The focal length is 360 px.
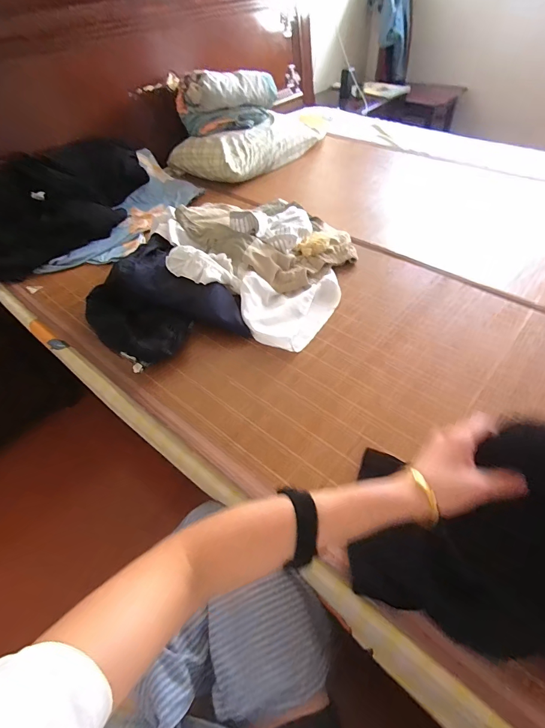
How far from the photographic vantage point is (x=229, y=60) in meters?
1.51

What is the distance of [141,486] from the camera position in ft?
4.41

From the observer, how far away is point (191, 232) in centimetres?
90.3

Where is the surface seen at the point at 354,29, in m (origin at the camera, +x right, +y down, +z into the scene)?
(0.458, -1.856, 1.991)

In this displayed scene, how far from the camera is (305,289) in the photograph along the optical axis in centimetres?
86.4

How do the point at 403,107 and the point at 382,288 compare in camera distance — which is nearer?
the point at 382,288

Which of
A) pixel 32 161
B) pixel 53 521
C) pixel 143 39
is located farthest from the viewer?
pixel 143 39

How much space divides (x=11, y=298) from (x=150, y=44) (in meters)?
1.15

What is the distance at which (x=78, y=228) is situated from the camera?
1110 millimetres

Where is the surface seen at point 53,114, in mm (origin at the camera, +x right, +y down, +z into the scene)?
(-745, -847, 1219)

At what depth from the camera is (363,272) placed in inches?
36.17

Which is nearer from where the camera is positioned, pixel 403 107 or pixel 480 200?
pixel 480 200

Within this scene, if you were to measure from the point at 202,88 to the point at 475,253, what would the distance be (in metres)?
1.02

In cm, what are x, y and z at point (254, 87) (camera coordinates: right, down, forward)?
(-6.3, -95.9, 124.2)

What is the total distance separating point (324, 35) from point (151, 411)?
2.06 m

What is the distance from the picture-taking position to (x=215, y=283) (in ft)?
2.63

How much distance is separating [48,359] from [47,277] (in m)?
0.32

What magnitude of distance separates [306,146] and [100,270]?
3.167 feet

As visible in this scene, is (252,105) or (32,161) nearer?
(32,161)

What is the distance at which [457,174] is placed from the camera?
131.2cm

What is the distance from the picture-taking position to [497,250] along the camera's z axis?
1017 mm

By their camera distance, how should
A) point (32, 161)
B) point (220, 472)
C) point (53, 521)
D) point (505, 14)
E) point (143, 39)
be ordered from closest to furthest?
point (220, 472), point (32, 161), point (53, 521), point (143, 39), point (505, 14)

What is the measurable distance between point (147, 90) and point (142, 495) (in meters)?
1.42
